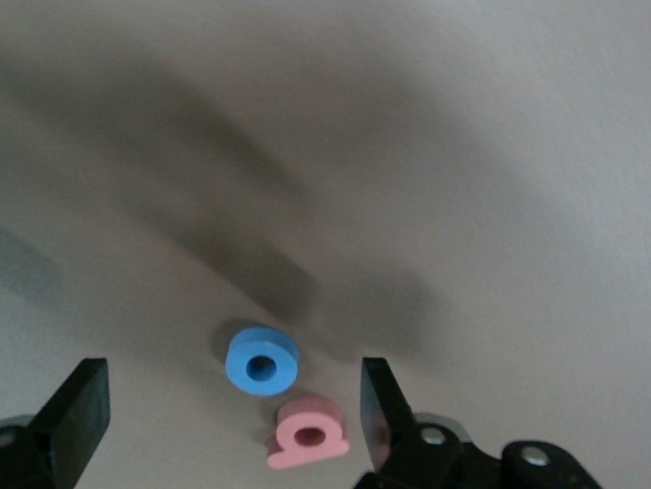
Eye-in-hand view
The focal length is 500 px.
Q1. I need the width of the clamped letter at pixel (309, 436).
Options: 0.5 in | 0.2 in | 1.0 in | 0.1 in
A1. 1.0 in

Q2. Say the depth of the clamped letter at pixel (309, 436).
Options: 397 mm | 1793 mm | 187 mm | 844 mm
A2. 187 mm

